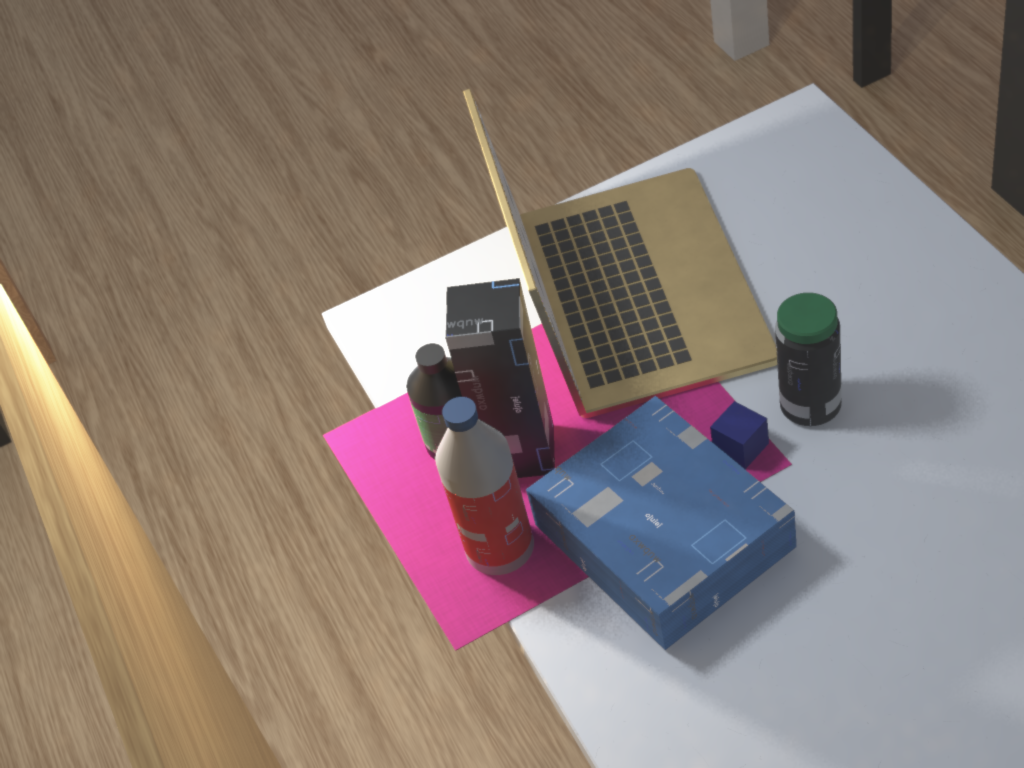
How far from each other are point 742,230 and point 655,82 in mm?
1600

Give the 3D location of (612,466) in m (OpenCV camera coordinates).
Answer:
(0.097, 0.080, 1.537)

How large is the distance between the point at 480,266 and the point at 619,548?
19.04 inches

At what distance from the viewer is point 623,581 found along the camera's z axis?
145.0cm

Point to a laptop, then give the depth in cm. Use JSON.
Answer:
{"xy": [635, 288], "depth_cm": 175.4}

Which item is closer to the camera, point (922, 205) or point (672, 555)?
point (672, 555)

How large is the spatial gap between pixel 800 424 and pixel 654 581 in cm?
26.5

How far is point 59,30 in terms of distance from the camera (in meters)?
3.84

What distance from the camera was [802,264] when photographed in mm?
1755

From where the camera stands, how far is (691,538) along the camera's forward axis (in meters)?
1.47

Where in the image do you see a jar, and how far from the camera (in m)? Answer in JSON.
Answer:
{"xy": [809, 359], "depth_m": 1.524}

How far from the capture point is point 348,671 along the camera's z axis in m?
2.52

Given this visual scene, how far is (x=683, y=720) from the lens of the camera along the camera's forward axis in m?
1.42

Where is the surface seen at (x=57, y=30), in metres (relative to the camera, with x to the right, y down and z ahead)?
(-1.096, -0.852, 3.839)

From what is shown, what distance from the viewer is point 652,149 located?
126.05 inches

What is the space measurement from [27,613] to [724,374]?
5.009ft

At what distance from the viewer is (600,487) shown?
1523mm

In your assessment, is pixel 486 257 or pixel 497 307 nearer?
pixel 497 307

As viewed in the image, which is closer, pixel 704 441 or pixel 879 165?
pixel 704 441
